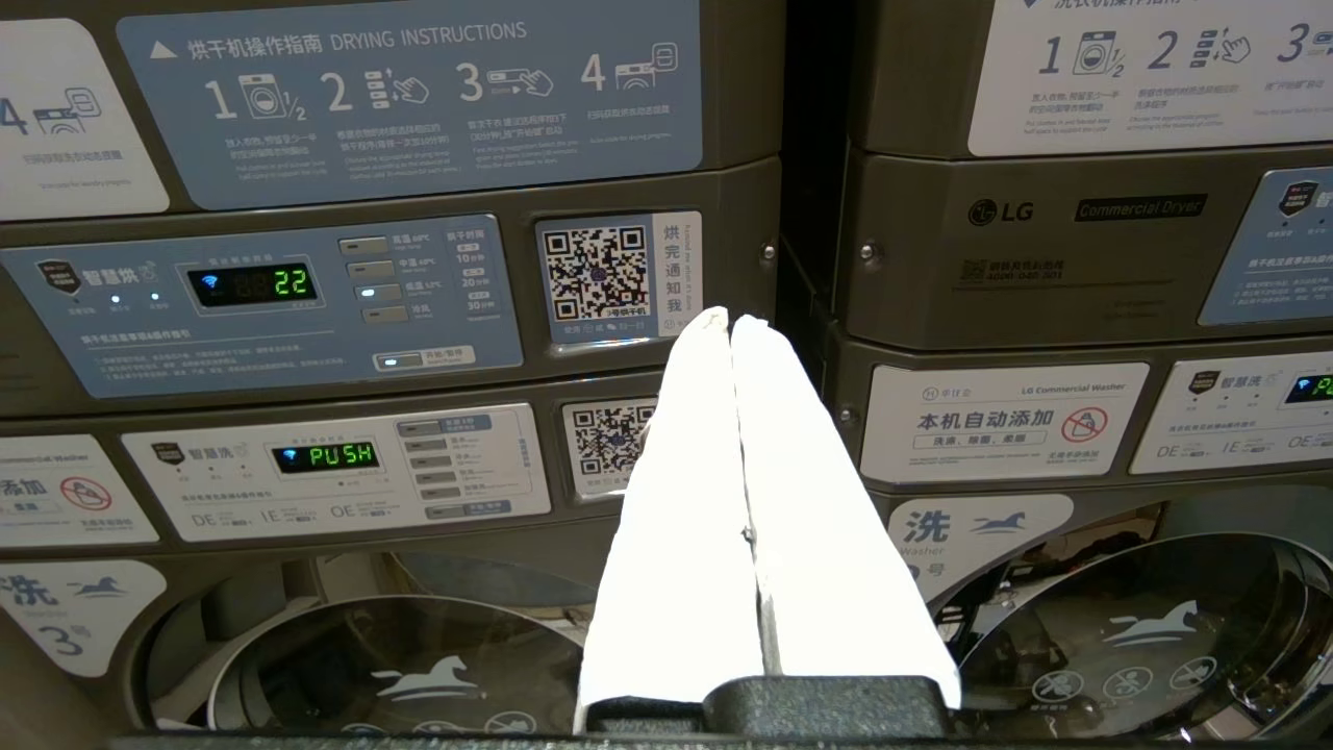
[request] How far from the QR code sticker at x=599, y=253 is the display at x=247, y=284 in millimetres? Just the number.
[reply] 211
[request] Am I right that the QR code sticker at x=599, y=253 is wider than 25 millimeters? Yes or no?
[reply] Yes.
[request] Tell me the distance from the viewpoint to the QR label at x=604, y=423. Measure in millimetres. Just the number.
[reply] 495
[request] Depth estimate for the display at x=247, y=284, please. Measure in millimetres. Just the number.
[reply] 411
